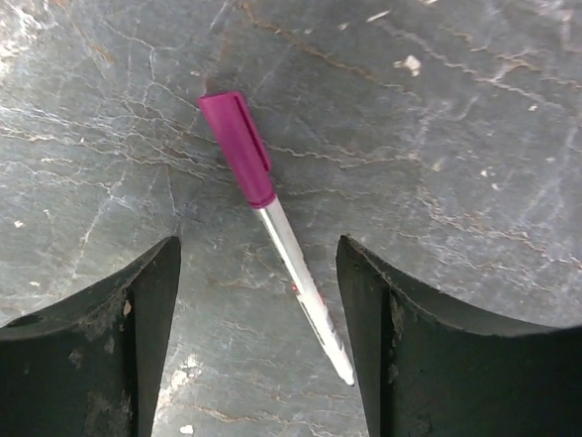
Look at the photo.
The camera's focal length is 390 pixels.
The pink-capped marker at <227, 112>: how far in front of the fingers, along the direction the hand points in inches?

1.0 inches

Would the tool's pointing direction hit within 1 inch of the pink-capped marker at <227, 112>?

no

